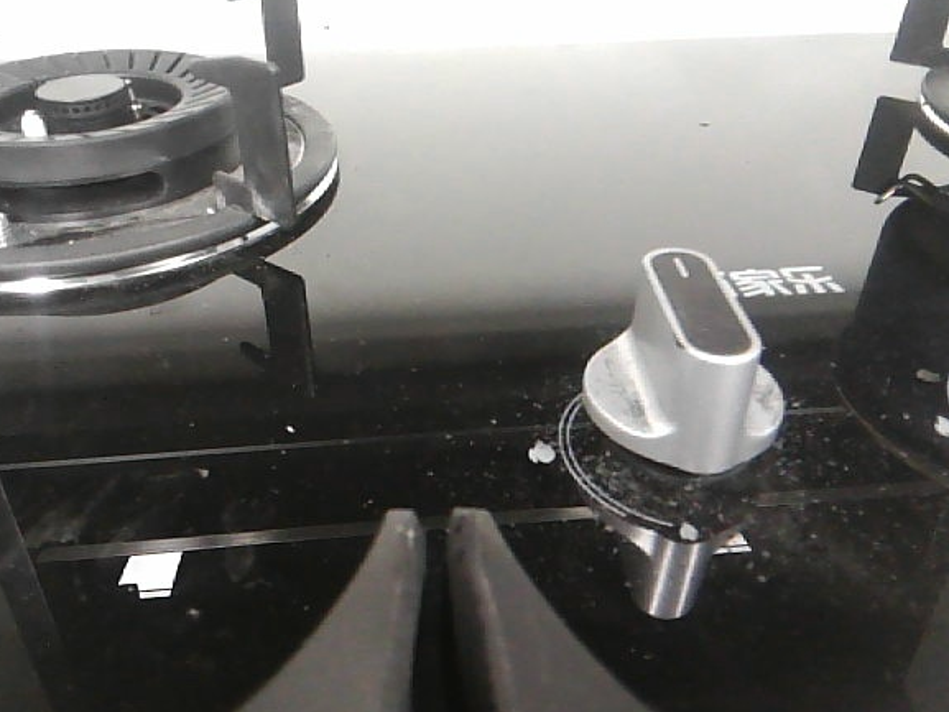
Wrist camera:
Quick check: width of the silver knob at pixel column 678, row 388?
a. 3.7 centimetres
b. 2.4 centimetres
a
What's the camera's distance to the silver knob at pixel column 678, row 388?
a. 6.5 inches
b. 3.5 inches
a
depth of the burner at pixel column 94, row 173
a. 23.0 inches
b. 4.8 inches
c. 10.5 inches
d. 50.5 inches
c
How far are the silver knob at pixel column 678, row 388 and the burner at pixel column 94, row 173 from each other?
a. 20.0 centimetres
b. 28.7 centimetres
a
